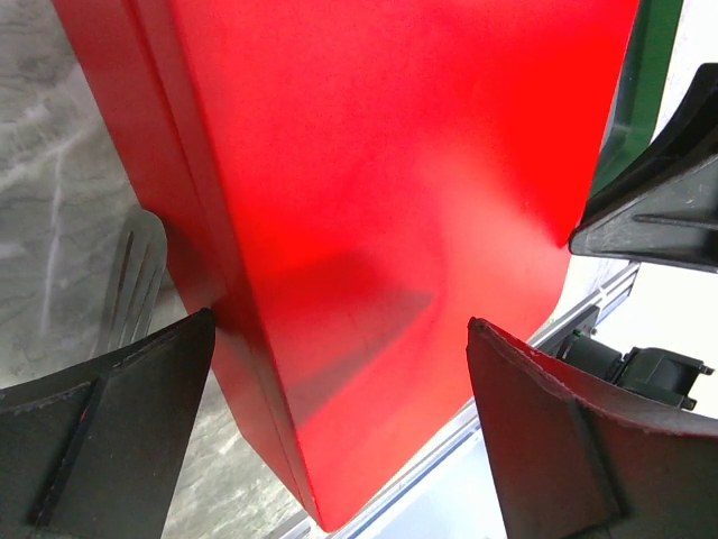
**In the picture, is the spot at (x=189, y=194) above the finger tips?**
Yes.

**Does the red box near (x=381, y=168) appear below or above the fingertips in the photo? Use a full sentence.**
The red box near (x=381, y=168) appears above the fingertips in the photo.

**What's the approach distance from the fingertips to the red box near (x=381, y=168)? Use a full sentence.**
Projected onto the approach axis, the distance from the fingertips to the red box near (x=381, y=168) comes to 1.1 cm.

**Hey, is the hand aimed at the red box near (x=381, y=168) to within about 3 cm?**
No

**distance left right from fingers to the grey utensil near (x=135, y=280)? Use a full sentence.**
The lateral offset of the grey utensil near (x=135, y=280) from the gripper fingertips is 7.0 cm to the left.

